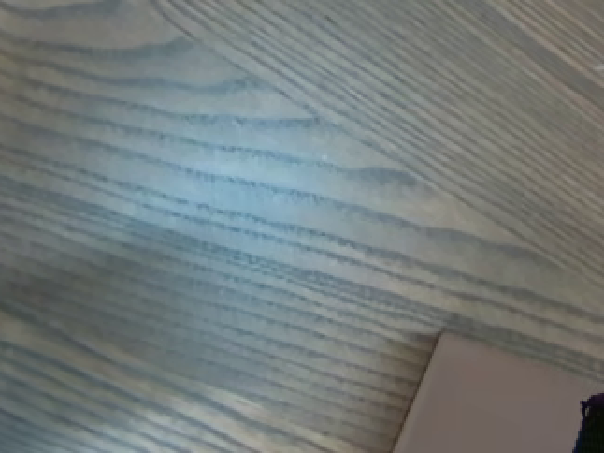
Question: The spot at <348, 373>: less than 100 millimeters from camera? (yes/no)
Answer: No

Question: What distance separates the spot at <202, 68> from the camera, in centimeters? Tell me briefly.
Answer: In camera coordinates, the spot at <202, 68> has a depth of 23.9 centimeters.

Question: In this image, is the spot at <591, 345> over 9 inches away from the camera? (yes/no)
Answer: Yes

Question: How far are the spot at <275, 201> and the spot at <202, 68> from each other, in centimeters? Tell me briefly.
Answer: The real-world distance between the spot at <275, 201> and the spot at <202, 68> is approximately 6.1 centimeters.

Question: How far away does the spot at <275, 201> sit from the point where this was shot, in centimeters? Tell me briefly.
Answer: The spot at <275, 201> lies at roughly 25.3 centimeters from the camera.

